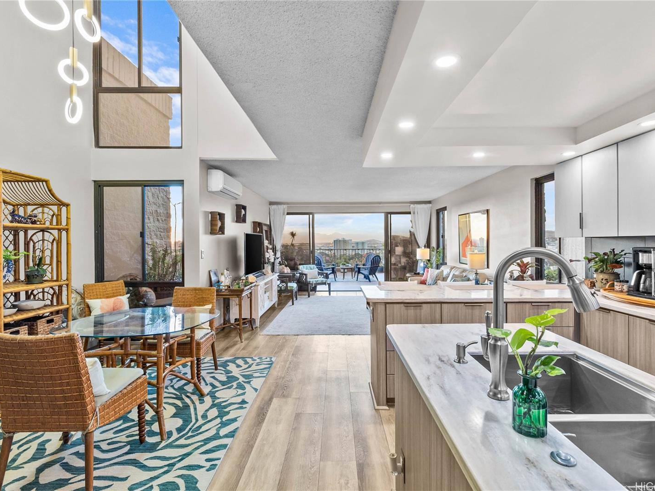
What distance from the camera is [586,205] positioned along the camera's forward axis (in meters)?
3.02

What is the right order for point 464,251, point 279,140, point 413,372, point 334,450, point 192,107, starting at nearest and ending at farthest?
point 413,372, point 334,450, point 279,140, point 192,107, point 464,251

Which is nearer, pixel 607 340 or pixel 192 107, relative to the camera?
pixel 607 340

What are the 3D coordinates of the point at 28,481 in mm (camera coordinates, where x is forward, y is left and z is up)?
(1925, 1684, -1331)

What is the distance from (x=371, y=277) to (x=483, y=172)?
7124mm

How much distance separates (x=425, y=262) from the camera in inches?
315

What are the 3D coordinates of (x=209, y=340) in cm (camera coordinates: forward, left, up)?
(316, 111, -89)

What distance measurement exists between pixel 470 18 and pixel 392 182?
4792 mm

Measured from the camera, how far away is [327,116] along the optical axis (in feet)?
9.04

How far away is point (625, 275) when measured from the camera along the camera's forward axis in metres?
2.90

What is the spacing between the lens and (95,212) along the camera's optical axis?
440 cm

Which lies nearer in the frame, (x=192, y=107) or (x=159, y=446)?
(x=159, y=446)

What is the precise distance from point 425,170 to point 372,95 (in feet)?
9.53

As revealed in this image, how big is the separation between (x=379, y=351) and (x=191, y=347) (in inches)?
63.1

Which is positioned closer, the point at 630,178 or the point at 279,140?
the point at 630,178

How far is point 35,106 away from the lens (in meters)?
3.47

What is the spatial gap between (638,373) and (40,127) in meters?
4.99

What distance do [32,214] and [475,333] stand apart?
12.7 feet

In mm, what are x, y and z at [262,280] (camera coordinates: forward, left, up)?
(5846, 1134, -605)

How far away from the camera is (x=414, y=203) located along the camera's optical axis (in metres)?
8.77

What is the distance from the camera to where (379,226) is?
12.0m

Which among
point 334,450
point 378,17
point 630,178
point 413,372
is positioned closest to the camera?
point 413,372

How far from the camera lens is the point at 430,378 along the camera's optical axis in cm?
112
